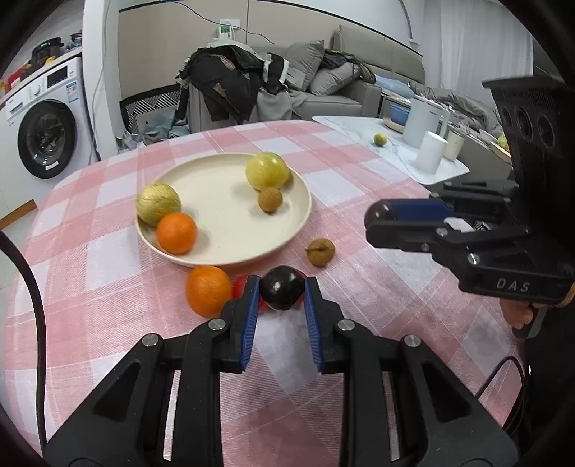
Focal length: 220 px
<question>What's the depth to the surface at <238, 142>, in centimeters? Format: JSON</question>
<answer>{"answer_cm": 43.0}</answer>
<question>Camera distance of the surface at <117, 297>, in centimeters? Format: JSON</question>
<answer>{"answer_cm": 16.9}</answer>
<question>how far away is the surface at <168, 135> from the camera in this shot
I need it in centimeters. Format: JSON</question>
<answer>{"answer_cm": 140.0}</answer>
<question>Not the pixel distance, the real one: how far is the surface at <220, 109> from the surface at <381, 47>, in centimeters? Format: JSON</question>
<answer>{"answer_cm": 243.8}</answer>
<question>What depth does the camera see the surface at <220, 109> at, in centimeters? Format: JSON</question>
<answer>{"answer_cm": 102.3}</answer>
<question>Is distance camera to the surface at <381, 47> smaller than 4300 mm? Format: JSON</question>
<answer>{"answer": true}</answer>
